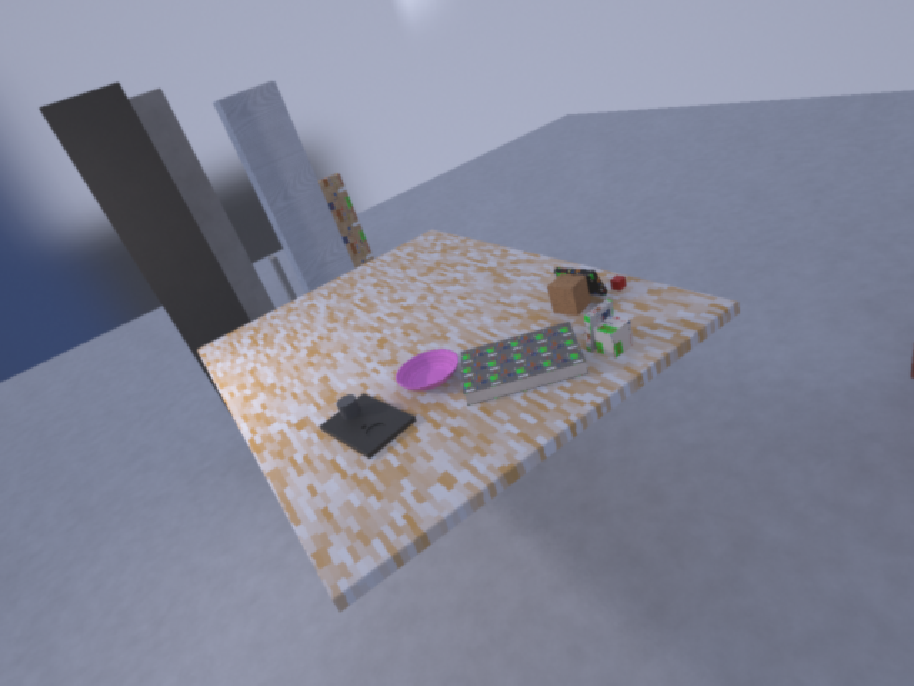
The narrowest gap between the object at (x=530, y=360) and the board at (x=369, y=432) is 0.10 metres.
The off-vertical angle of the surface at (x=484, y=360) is 90°.
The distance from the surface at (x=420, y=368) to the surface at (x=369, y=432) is 0.21 metres.
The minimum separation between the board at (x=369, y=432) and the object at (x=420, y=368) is 0.04 metres.
